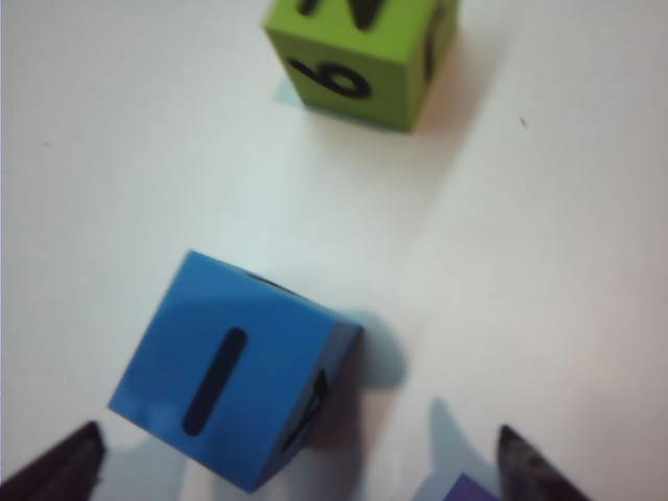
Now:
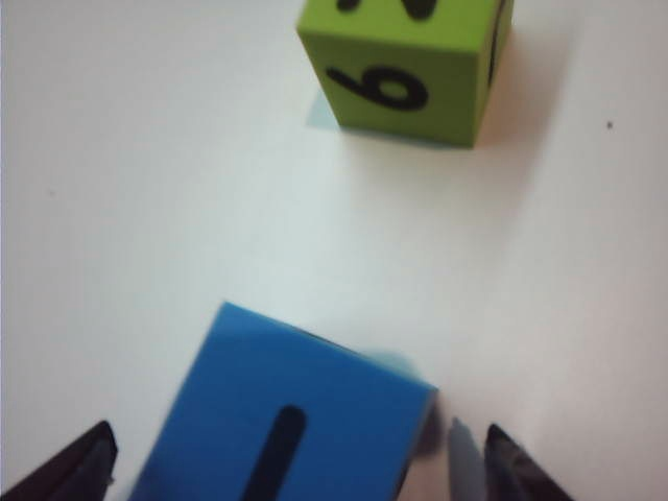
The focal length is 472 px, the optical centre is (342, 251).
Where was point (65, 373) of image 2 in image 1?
[58, 298]
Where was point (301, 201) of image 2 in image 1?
[265, 167]
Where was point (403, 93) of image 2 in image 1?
[352, 86]
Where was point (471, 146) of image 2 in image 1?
[410, 132]
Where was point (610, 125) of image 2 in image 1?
[523, 123]
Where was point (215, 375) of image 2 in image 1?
[181, 303]
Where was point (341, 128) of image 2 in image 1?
[305, 106]
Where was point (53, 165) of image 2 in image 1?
[49, 115]
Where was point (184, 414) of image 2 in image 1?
[156, 331]
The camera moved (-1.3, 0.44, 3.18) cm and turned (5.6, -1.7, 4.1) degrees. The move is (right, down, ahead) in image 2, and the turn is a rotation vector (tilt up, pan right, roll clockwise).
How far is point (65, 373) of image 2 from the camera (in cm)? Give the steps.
Match in image 1: (58, 298)
Lens distortion: small
With the camera's turn undone = (58, 298) rotated by (-5.6, 1.7, -4.1) degrees = (78, 364)
Disparity in x = 78 − 65 = 13 px
Pixels from centre = 78 − 342 = -264 px
Depth = (focal length × move right − pixels from centre × move ahead) ÷ disparity = (472 × (-1.3) − (-264) × 3.18) ÷ 13 = (-613.6 − (-839.52)) ÷ 13 = 225.92 ÷ 13 = 17.4 cm
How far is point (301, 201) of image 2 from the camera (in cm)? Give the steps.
Match in image 1: (265, 167)
Lens distortion: small
With the camera's turn undone = (265, 167) rotated by (-5.6, 1.7, -4.1) degrees = (276, 219)
Disparity in x = 276 − 301 = -25 px
Pixels from centre = 276 − 342 = -66 px
Depth = (focal length × move right − pixels from centre × move ahead) ÷ disparity = (472 × (-1.3) − (-66) × 3.18) ÷ (-25) = (-613.6 − (-209.88)) ÷ (-25) = -403.72 ÷ (-25) = 16.1 cm
